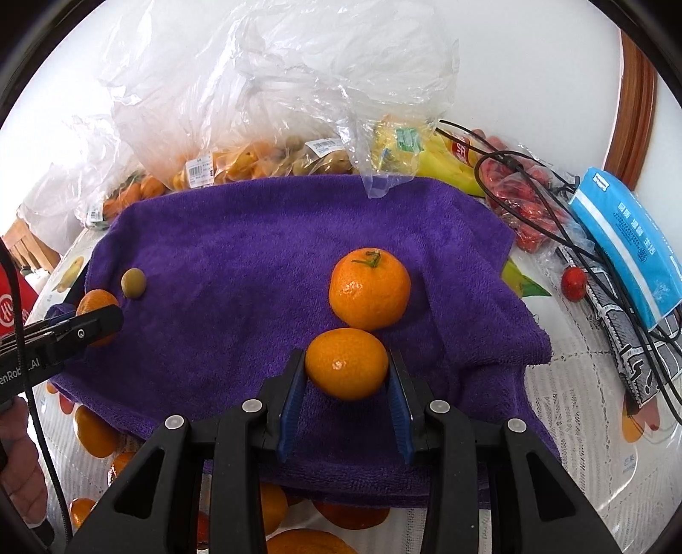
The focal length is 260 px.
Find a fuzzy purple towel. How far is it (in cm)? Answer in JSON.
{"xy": [235, 262], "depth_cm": 18.8}
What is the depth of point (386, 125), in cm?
21.7
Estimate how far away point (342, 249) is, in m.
0.190
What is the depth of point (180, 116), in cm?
18.5
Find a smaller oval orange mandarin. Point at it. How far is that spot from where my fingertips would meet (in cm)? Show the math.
Where the fingertips would meet: at (347, 362), depth ≈ 12.9 cm
Smaller oval orange mandarin: at (346, 362), depth ≈ 10.0 cm
Ahead = object depth - fingertip depth = 10.0 - 12.9 = -2.9 cm
Right of the fingertips ≈ -0.1 cm
Down from the fingertips ≈ -0.8 cm
Straight-line distance = sqrt(ahead^2 + right^2 + down^2) = sqrt((-2.9)^2 + (-0.1)^2 + (-0.8)^2) = 3.0 cm
